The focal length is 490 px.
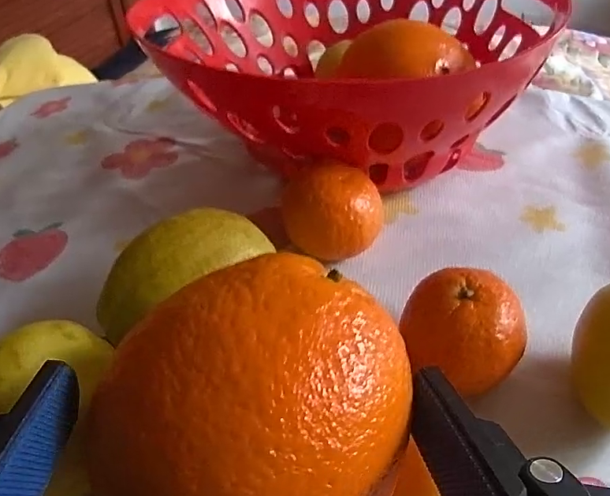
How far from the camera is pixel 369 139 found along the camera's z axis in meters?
0.197

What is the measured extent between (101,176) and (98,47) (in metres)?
1.043

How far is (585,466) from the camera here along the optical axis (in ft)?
0.443

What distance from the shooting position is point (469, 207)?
0.241m

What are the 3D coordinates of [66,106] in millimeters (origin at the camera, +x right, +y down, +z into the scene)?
(-221, -133, 402)

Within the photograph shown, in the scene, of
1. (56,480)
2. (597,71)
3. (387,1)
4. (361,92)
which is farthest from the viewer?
(597,71)

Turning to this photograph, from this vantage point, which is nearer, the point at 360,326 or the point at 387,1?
the point at 360,326

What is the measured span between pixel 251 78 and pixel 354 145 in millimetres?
53

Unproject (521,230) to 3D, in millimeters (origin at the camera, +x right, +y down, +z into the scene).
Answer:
(108, -8, 224)

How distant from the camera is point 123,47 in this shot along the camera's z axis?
4.003ft

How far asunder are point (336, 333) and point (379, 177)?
15.1 centimetres

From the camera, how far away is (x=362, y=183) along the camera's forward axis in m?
0.209

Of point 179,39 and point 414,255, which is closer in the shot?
point 414,255

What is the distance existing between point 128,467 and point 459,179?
22.8 cm

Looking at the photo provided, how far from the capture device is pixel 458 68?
0.697 feet

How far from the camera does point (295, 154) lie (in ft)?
0.718

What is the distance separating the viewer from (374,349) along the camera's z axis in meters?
0.097

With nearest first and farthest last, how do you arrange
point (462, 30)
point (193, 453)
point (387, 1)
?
point (193, 453)
point (462, 30)
point (387, 1)

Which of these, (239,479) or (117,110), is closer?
(239,479)

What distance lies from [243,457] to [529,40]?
263 millimetres

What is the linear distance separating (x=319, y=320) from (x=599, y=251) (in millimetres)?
182

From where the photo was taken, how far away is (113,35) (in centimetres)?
117.9

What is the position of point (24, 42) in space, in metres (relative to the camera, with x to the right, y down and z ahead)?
(-0.454, -0.342, 0.654)
